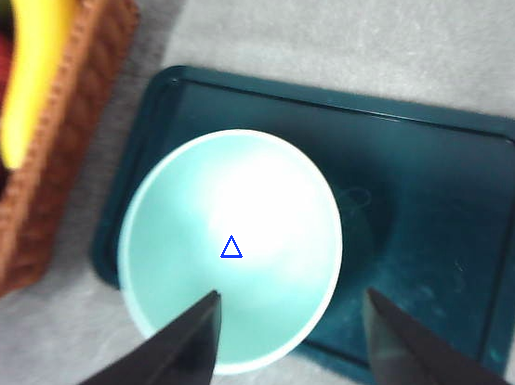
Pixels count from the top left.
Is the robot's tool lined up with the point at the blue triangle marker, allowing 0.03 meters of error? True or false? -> False.
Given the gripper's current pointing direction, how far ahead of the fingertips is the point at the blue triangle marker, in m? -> About 0.136 meters.
